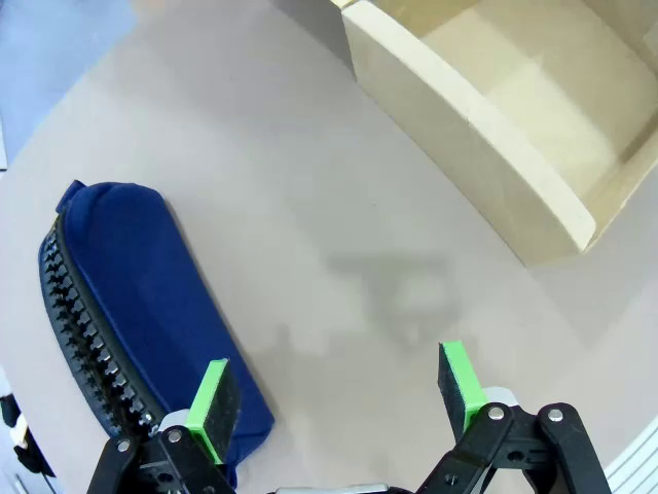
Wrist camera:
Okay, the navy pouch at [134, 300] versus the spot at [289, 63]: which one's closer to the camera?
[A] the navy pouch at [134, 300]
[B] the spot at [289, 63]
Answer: [A] the navy pouch at [134, 300]
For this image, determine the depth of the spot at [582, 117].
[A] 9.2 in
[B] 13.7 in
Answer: [A] 9.2 in
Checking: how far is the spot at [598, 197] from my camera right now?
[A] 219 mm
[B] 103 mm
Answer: [A] 219 mm
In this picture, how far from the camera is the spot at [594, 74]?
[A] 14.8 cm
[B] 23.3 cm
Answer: [B] 23.3 cm
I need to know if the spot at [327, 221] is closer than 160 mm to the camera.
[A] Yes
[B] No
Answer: [B] No
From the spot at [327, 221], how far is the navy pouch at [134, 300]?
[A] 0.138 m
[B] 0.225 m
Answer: [A] 0.138 m
